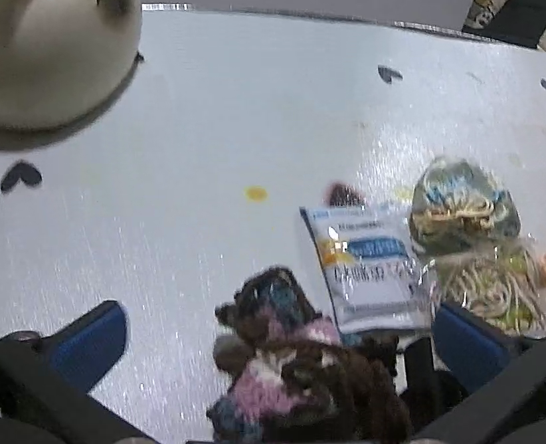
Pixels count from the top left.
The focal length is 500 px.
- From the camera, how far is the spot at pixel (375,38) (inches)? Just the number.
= 20.4
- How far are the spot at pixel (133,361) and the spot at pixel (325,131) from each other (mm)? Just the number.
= 235
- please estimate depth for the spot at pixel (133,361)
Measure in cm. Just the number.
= 23.3
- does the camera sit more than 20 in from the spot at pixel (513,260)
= No
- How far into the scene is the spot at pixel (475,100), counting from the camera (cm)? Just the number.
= 47.8
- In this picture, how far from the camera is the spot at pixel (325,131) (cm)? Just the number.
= 38.5
